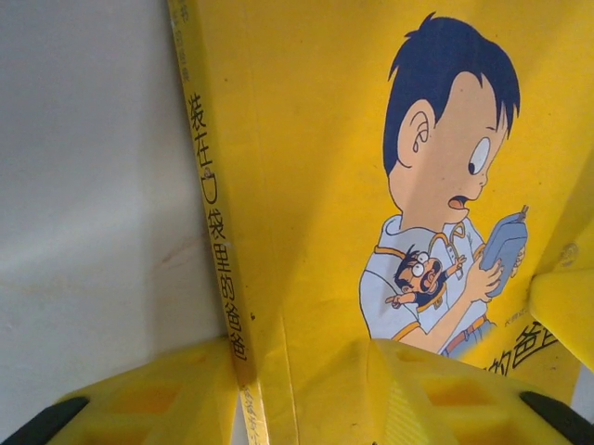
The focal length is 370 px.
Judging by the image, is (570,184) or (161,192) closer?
(161,192)

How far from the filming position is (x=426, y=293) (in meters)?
0.104

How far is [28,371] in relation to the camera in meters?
0.072

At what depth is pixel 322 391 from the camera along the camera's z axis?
9.4 centimetres

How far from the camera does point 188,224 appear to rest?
80 mm

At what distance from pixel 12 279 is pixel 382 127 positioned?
0.081 meters

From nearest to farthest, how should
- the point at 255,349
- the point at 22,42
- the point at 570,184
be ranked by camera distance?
the point at 22,42 < the point at 255,349 < the point at 570,184

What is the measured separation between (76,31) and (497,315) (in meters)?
0.139

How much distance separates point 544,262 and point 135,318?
133mm

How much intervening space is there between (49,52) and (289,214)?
51 millimetres

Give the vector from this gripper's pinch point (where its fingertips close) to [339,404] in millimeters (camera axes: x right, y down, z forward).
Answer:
(10, 15, 5)

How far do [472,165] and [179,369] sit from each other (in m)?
0.089

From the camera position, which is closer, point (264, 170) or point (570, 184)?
point (264, 170)

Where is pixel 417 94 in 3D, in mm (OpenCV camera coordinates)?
(28, -30, 85)

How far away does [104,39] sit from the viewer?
0.212ft

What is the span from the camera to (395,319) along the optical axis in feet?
0.329

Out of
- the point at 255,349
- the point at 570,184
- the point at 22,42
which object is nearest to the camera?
the point at 22,42

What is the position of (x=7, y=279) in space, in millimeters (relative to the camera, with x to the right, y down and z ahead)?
(-53, 11, 67)

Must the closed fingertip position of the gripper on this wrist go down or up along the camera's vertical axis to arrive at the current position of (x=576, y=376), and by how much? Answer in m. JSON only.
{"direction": "down", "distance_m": 0.036}

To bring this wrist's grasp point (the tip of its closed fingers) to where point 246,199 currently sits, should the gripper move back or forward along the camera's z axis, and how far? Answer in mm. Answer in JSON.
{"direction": "back", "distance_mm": 22}

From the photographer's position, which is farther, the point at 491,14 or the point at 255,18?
the point at 491,14

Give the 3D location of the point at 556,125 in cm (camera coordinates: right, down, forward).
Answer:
(8.1, -3.0, 11.3)

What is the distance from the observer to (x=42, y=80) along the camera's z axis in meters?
0.062

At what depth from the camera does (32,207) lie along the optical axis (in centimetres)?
6.6

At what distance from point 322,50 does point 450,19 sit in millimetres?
36

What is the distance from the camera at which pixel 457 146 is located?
9.5 cm

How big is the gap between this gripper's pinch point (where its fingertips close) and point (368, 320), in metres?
0.019
